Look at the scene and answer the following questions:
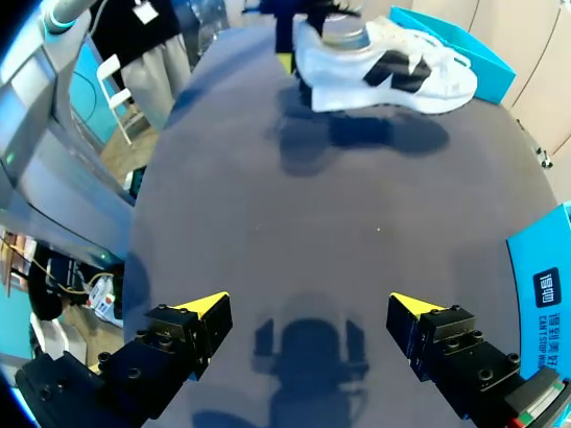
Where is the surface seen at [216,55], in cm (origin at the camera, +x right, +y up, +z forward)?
(-24.2, 51.4, 55.9)

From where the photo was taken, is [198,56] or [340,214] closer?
[340,214]

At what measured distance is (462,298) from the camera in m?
0.211

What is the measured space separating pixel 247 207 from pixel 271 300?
130mm

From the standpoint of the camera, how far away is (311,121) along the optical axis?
0.364m

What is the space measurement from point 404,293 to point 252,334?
0.636ft

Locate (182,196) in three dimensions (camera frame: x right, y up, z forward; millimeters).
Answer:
(-168, 28, 328)

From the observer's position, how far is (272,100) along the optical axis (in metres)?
0.402

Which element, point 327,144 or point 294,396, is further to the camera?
point 327,144

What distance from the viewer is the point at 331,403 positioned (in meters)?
0.186

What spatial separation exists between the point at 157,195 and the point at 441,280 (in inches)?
18.07

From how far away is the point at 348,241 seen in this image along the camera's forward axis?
10.57 inches

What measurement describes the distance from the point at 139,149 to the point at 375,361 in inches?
81.60

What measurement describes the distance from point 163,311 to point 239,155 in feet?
1.002

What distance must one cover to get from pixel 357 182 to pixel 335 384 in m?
0.274

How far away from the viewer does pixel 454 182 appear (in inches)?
11.16

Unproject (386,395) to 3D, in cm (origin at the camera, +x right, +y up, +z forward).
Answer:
(11.6, -22.3, 17.8)

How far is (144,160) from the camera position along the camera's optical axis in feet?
4.832

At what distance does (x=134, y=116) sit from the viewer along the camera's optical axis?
70.44 inches

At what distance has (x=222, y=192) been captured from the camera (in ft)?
1.053

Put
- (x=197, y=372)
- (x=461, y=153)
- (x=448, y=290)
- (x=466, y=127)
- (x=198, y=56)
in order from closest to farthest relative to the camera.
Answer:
(x=197, y=372) → (x=448, y=290) → (x=461, y=153) → (x=466, y=127) → (x=198, y=56)

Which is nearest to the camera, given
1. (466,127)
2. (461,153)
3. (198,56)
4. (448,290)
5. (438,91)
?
(438,91)

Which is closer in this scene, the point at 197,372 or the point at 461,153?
the point at 197,372
